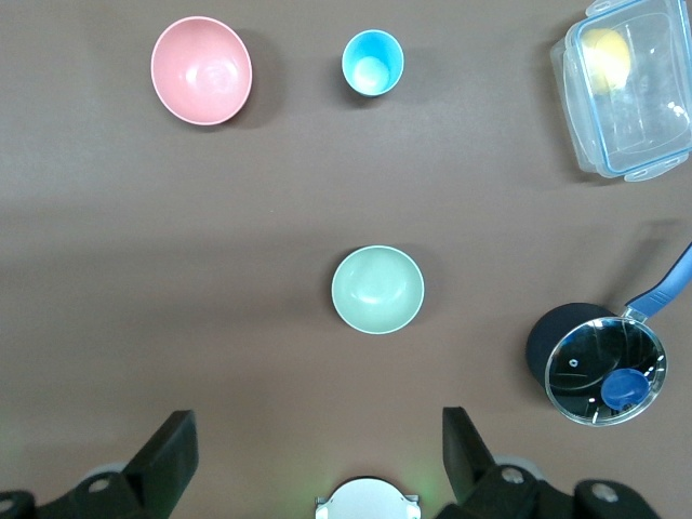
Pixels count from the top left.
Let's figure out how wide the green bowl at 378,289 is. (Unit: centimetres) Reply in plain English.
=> The green bowl at 378,289 is roughly 13.8 cm across.
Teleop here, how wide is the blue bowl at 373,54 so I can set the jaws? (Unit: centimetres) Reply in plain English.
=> The span of the blue bowl at 373,54 from edge to edge is 8.2 cm.
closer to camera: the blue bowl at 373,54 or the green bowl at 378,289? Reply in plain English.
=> The nearer to the camera, of the blue bowl at 373,54 and the green bowl at 378,289, is the blue bowl.
